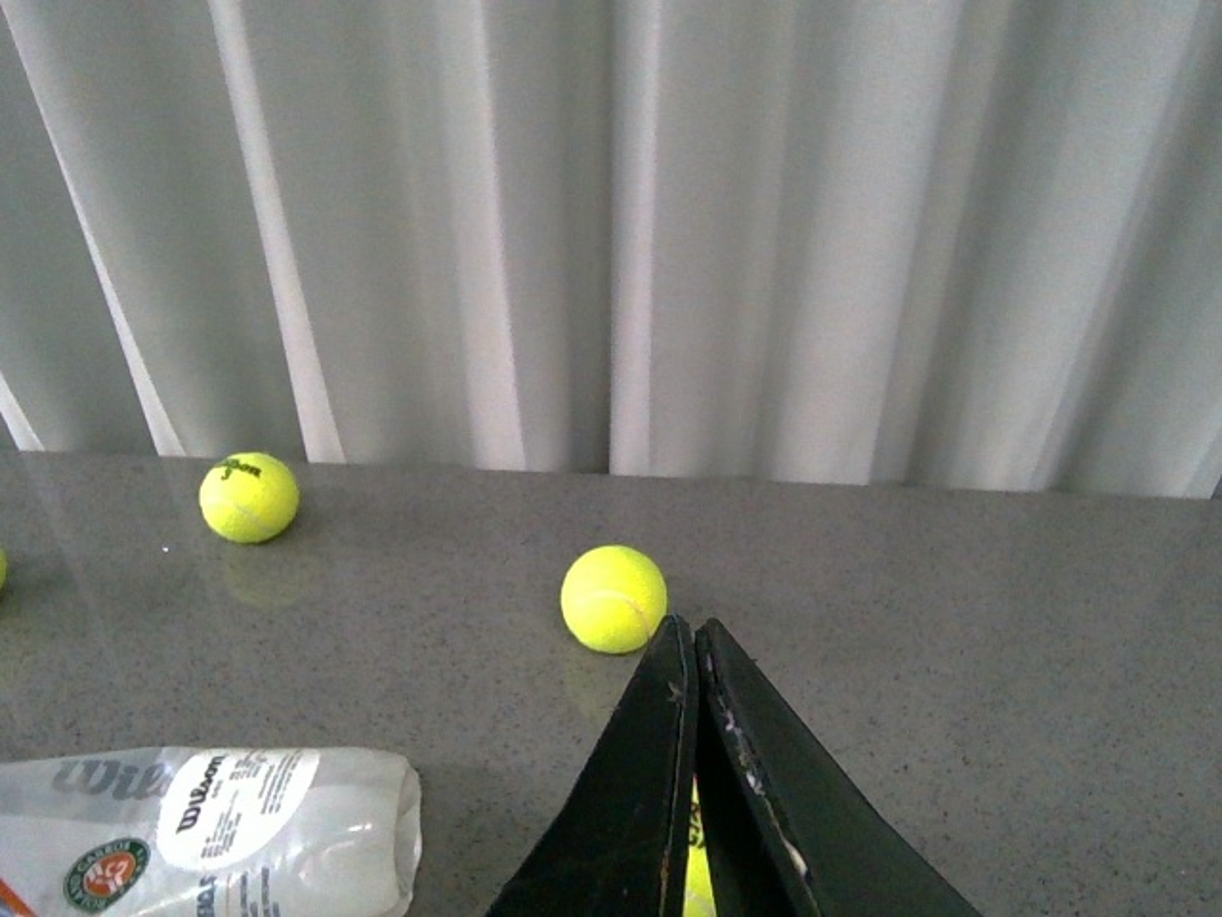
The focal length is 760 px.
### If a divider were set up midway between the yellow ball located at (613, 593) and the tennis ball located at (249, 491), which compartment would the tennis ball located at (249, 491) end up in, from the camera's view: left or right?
Left.

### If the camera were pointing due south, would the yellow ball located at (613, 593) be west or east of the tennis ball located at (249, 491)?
West.

